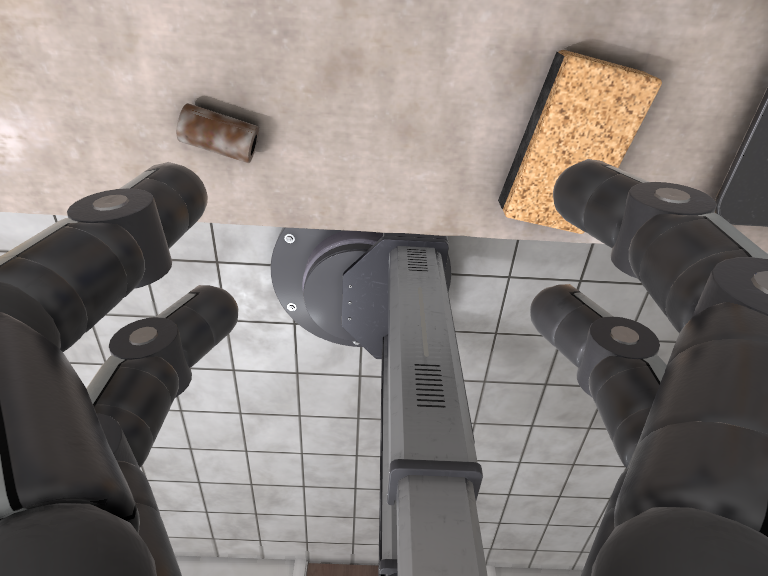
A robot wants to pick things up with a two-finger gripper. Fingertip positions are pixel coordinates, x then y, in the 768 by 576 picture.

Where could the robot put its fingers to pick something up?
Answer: [[217, 160], [227, 95]]

